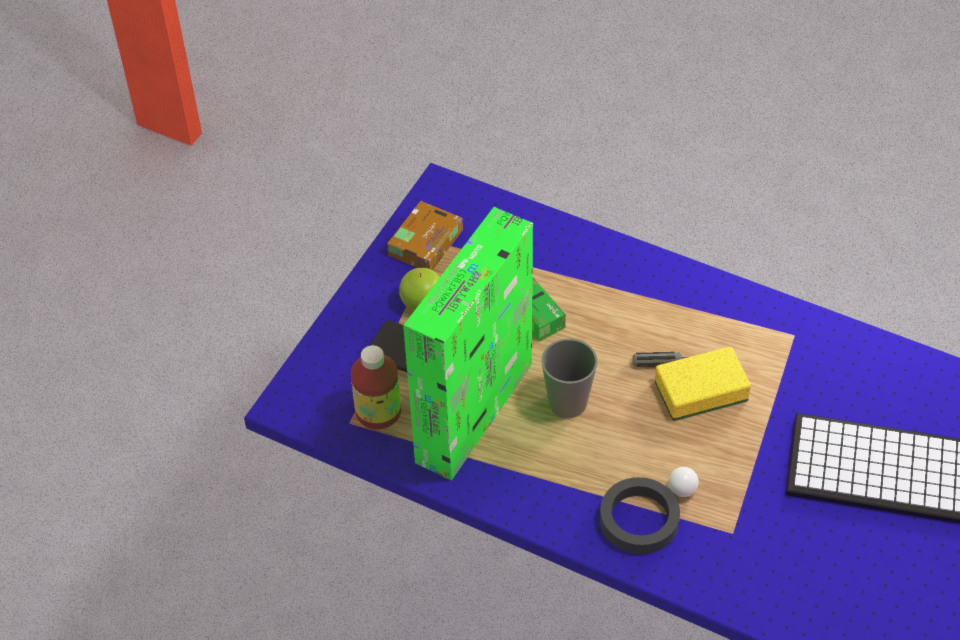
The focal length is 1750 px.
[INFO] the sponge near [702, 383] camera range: 2.41 metres
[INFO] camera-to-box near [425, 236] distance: 2.60 metres
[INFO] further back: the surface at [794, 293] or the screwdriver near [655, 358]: the surface at [794, 293]
